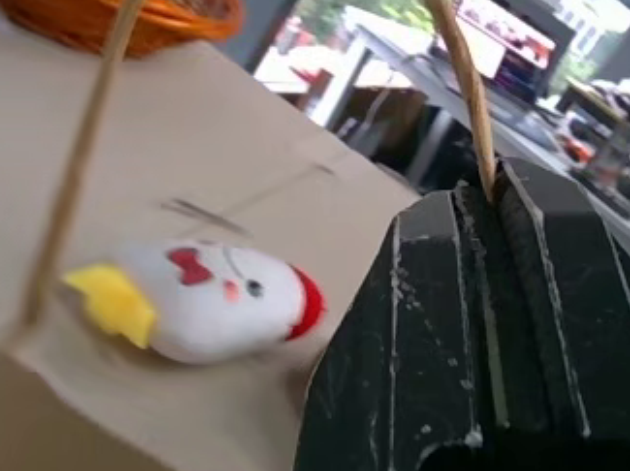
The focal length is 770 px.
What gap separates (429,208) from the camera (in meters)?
0.08

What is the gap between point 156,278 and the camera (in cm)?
34.4

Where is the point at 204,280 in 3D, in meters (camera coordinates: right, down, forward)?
(-0.047, 0.019, 0.343)

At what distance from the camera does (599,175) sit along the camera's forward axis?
1.43m

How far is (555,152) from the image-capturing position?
4.854 feet

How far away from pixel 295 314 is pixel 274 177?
0.732 feet

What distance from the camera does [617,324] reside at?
2.44 inches

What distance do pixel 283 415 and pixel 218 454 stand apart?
0.05 meters

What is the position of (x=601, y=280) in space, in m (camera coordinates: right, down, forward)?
(0.025, 0.004, 0.066)

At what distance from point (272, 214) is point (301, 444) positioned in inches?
18.32

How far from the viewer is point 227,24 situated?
59.9 centimetres

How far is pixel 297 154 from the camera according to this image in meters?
0.64

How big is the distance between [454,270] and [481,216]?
0.061 feet

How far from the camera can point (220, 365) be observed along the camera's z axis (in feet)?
1.24

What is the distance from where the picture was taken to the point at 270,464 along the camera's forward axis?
34.2cm

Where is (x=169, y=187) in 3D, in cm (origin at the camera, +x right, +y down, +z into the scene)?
(-8.8, -3.0, 48.3)
